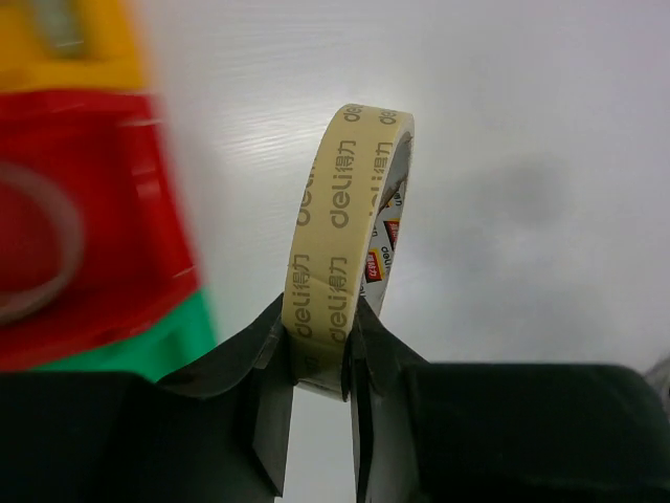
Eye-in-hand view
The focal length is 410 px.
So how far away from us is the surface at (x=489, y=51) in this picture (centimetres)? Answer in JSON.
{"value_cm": 36}
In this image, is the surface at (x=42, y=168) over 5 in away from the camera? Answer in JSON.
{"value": true}
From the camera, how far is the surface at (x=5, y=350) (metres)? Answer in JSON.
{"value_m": 0.20}
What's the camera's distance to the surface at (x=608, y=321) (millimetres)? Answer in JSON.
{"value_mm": 548}
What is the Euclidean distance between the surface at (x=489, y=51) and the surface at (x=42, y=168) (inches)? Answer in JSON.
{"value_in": 14}
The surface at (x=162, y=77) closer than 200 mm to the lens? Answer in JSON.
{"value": false}
